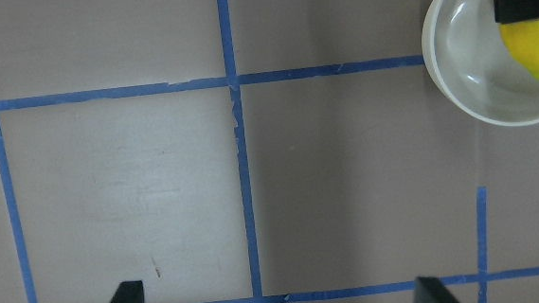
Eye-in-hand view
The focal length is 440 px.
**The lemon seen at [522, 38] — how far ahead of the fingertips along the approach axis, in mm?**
Approx. 200mm

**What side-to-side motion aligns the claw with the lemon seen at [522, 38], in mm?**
207mm to the right

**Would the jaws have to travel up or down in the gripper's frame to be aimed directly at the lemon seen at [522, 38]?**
Up

